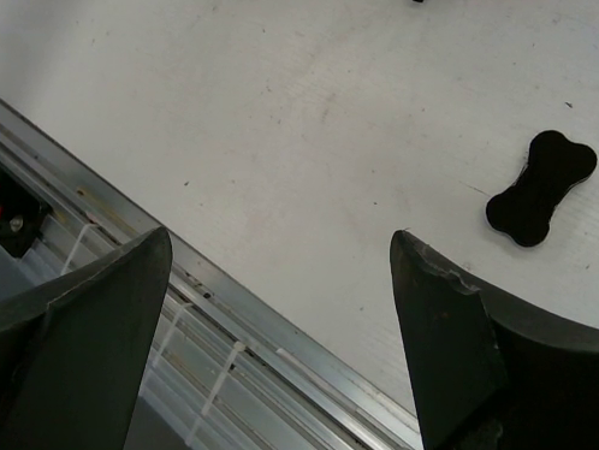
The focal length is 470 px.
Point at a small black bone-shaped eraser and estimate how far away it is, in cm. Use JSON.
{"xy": [540, 188], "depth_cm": 29.3}
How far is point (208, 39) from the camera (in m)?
0.45
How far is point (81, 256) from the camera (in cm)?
48.5
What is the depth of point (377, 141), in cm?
36.4
